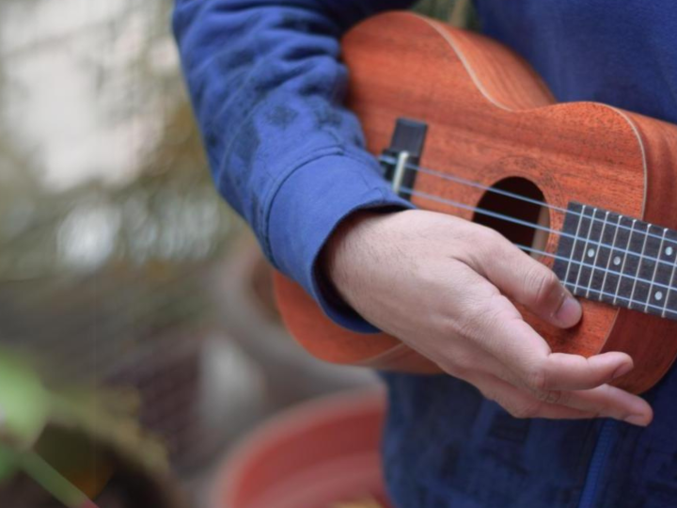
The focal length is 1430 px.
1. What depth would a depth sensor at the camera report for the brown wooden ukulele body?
About 82.6 centimeters
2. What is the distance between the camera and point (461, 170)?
About 85.7 centimeters
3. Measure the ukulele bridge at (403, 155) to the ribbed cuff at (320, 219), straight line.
About 11.6 centimeters
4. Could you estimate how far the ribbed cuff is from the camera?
About 78.6 centimeters
